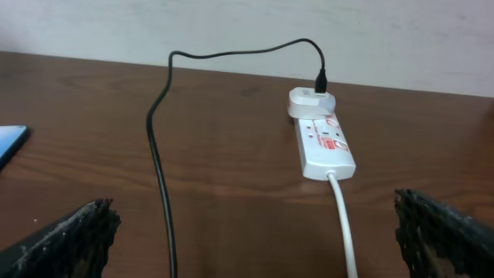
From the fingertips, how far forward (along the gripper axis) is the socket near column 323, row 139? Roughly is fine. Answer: About 26cm along the axis.
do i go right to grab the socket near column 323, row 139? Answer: yes
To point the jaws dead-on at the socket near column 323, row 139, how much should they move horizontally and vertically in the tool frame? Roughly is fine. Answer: You'd move 10cm right and 12cm down.
